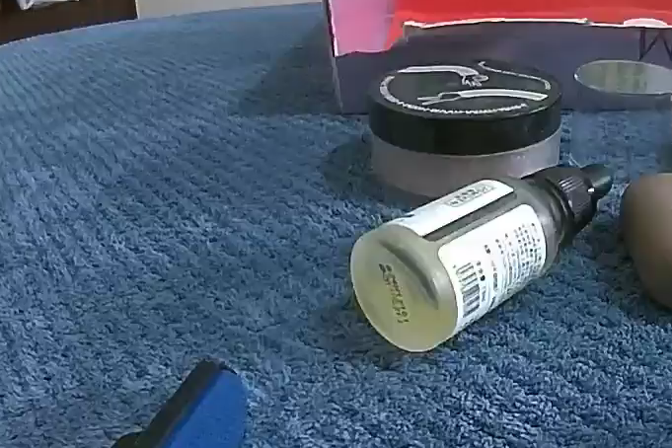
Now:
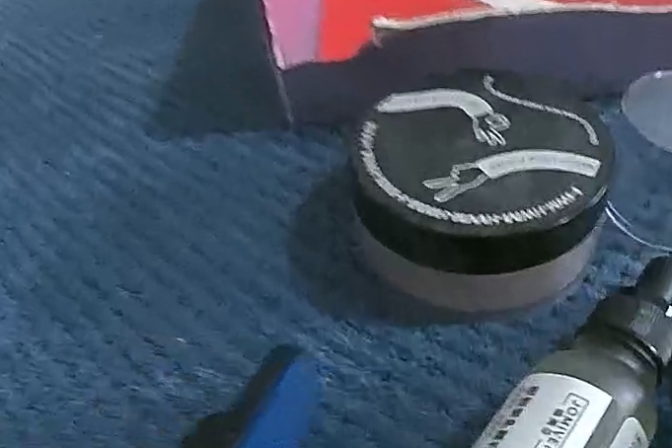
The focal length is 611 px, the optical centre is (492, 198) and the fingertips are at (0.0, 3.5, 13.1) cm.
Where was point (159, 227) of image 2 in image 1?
[225, 156]
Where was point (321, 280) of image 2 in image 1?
[339, 183]
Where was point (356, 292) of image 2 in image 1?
[363, 189]
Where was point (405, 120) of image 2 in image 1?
[414, 75]
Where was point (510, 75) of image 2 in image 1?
[499, 63]
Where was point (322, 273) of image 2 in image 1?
[341, 180]
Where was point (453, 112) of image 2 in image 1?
[450, 73]
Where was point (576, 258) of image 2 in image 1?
[525, 158]
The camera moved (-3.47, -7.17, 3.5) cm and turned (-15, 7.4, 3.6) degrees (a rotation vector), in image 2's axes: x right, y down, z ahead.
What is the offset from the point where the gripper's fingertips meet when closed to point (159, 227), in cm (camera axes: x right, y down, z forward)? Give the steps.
Match in image 1: (225, 156)
Lens distortion: large, but it has little effect on this depth
With the camera's turn undone = (225, 156) rotated by (15, -7.4, -3.6) degrees = (99, 1)
Shift in y = 1 - 227 = -226 px
Pixels from centre = 1 - 198 = -197 px
Depth = (focal length * move down - pixels from centre * move ahead) / shift = (611 * (-7.17) - (-197) * 3.5) / (-226) = (-4380.87 - (-689.5)) / (-226) = -3691.37 / (-226) = 16.3 cm
Right of the camera ≈ -9.9 cm
Down from the camera ≈ 0.9 cm
Offset = (right, down, depth) - fingertips = (-9.9, 0.9, 16.3) - (0.0, 3.5, 13.1) = (-9.9, -2.6, 3.2) cm
Between the fingers? no
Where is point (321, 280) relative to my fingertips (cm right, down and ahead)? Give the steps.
Match in image 1: (339, 183)
Lens distortion: small
With the camera's turn undone = (339, 183) rotated by (15, -7.4, -3.6) degrees = (237, 27)
Shift in y = 27 - 280 = -253 px
Pixels from centre = 27 - 198 = -171 px
Depth = (focal length * move down - pixels from centre * move ahead) / shift = (611 * (-7.17) - (-171) * 3.5) / (-253) = (-4380.87 - (-598.5)) / (-253) = -3782.37 / (-253) = 15.0 cm
Right of the camera ≈ -4.3 cm
Down from the camera ≈ 2.1 cm
Offset = (right, down, depth) - fingertips = (-4.3, 2.1, 15.0) - (0.0, 3.5, 13.1) = (-4.3, -1.4, 1.9) cm
Between the fingers? no
